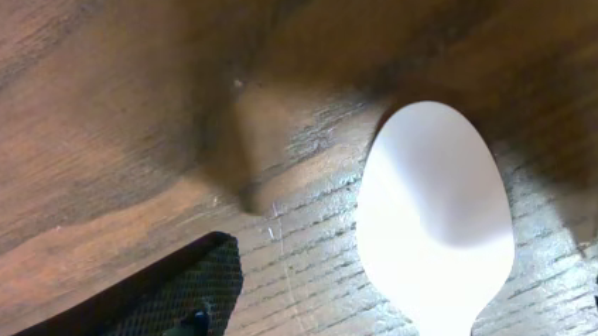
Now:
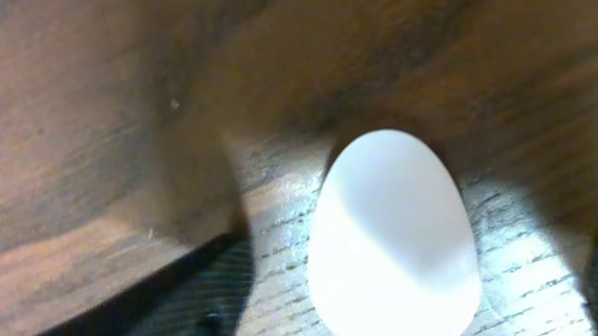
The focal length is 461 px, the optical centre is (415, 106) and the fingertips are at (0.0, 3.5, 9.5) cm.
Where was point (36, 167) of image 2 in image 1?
[118, 142]
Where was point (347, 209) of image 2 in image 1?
[391, 178]
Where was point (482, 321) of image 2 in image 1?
[516, 285]
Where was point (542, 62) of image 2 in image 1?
[568, 35]
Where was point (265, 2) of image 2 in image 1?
out of view
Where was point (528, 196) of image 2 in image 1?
[555, 163]
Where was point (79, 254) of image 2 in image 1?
[153, 222]
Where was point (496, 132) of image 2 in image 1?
[526, 102]
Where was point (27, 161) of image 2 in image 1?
[112, 137]
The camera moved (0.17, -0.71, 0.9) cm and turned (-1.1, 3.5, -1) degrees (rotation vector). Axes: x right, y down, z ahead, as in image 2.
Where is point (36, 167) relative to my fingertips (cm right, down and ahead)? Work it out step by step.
Same point in image 1: (118, 142)
Lens distortion: small
Corrected for the turn = (118, 142) rotated by (1.1, -3.5, 1) degrees = (76, 129)
Disparity in x = 76 − 36 = 40 px
Pixels from centre = 76 − 415 = -339 px
Depth = (focal length × move right − pixels from centre × move ahead) / disparity = (461 × 0.17 − (-339) × 0.9) / 40 = (78.37 − (-305.1)) / 40 = 383.47 / 40 = 9.6 cm
Right of the camera = (x − centre x) × depth / focal length = (36 − 415) × 9.6 / 461 = -7.9 cm
Down from the camera = (y − centre y) × depth / focal length = (167 − 106) × 9.6 / 461 = 1.3 cm
Offset = (right, down, depth) − fingertips = (-7.9, 1.3, 9.6) − (0.0, 3.5, 9.5) = (-7.9, -2.2, 0.1) cm
Would closing now pinch that exact spot? no
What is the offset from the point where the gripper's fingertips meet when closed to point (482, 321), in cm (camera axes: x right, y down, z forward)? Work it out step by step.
Same point in image 1: (516, 285)
Lens distortion: small
Corrected for the turn = (516, 285) rotated by (1.1, -3.5, 1) degrees = (483, 274)
Disparity in y = 274 − 321 = -47 px
Pixels from centre = 274 − 106 = 168 px
Depth = (focal length × move down − pixels from centre × move ahead) / disparity = (461 × (-0.71) − 168 × 0.9) / (-47) = (-327.31 − 151.2) / (-47) = -478.51 / (-47) = 10.2 cm
Right of the camera = (x − centre x) × depth / focal length = (482 − 415) × 10.2 / 461 = 1.5 cm
Down from the camera = (y − centre y) × depth / focal length = (321 − 106) × 10.2 / 461 = 4.8 cm
Offset = (right, down, depth) − fingertips = (1.5, 4.8, 10.2) − (0.0, 3.5, 9.5) = (1.5, 1.3, 0.7) cm
Would closing now pinch that exact spot? maybe
